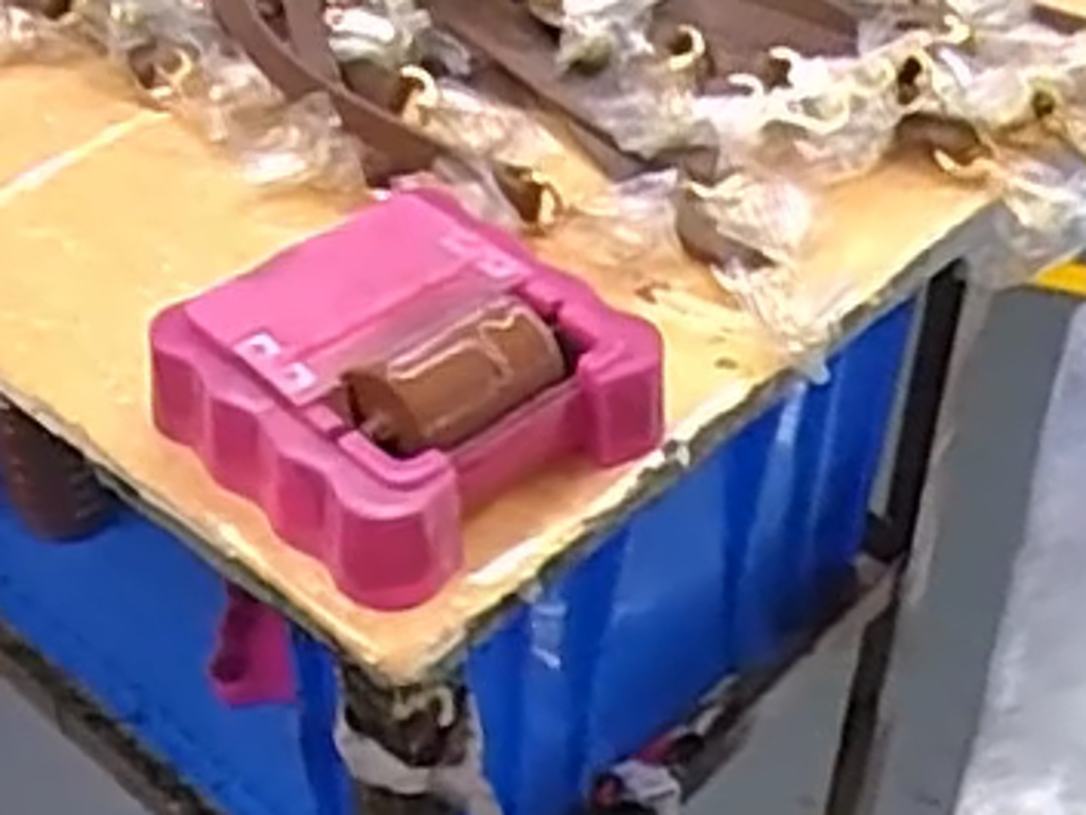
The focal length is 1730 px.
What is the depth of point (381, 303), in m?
0.464
